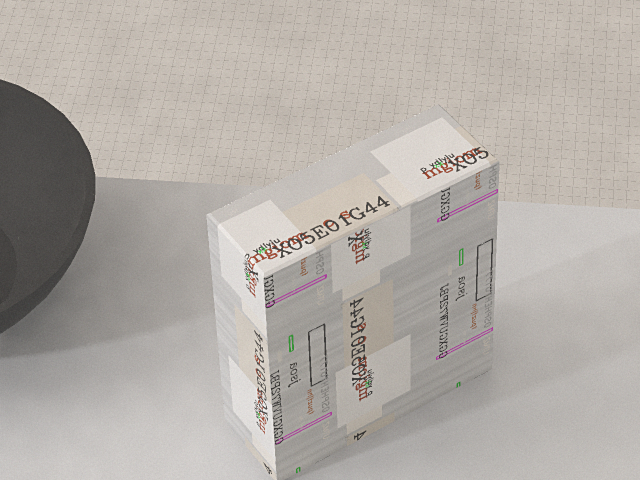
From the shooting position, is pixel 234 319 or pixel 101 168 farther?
pixel 101 168

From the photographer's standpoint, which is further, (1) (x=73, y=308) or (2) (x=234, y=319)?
(1) (x=73, y=308)

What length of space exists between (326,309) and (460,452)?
0.07m

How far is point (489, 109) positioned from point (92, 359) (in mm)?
1163

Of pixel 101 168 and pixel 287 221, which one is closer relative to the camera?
pixel 287 221

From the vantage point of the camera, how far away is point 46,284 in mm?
677

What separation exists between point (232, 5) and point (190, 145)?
171mm

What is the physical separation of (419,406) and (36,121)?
0.504 feet

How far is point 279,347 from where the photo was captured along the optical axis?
627mm

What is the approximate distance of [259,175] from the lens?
1795 mm

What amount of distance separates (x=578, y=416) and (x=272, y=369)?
4.05 inches

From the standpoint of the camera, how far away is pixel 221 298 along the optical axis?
64.0cm

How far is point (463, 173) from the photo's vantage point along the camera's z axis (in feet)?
2.06

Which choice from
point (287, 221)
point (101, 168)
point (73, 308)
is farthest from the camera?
point (101, 168)

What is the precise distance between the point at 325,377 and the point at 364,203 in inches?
2.19

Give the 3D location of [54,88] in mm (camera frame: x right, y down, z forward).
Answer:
(-213, -122, 1872)

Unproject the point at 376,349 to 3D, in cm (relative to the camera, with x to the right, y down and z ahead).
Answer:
(1.6, 3.1, 65.4)

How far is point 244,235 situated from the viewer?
2.018 ft

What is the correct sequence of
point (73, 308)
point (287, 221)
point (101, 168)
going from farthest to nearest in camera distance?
point (101, 168)
point (73, 308)
point (287, 221)

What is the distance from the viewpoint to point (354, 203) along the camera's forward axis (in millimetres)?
622

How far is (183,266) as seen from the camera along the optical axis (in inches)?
28.69

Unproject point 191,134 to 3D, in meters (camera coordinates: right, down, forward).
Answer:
(-0.101, -0.083, 1.829)

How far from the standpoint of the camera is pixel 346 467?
0.67 m
